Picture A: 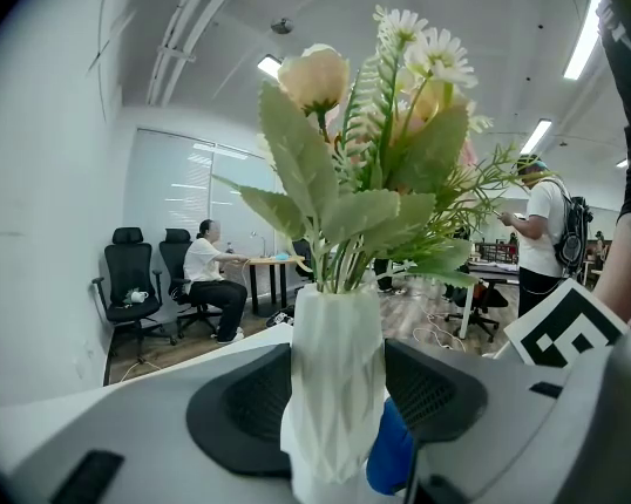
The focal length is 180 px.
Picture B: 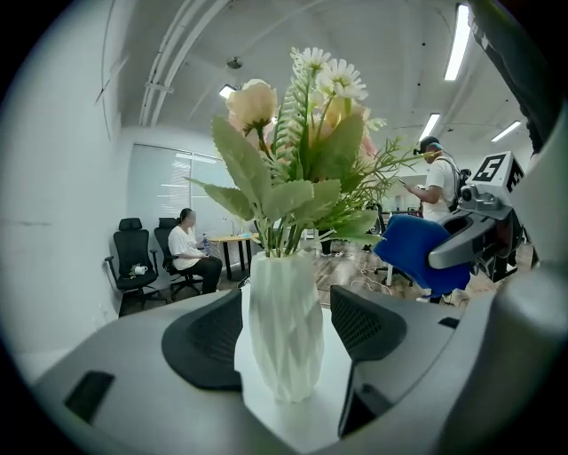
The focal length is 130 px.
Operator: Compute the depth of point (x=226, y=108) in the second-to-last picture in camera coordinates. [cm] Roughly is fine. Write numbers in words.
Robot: Two hundred thirty centimetres
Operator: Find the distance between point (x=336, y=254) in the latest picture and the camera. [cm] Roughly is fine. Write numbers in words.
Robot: Three hundred forty-one centimetres
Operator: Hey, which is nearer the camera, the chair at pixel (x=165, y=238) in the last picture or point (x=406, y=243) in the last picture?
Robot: Point (x=406, y=243) in the last picture
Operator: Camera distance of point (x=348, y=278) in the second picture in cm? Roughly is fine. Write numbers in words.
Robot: Two hundred five centimetres
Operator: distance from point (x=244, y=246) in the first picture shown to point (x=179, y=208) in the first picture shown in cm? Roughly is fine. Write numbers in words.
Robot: One hundred twelve centimetres
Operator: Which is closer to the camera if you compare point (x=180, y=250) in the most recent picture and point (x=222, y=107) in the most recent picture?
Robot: Point (x=180, y=250) in the most recent picture
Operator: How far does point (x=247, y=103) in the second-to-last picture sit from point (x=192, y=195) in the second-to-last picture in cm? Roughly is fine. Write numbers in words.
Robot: One hundred eighty-seven centimetres
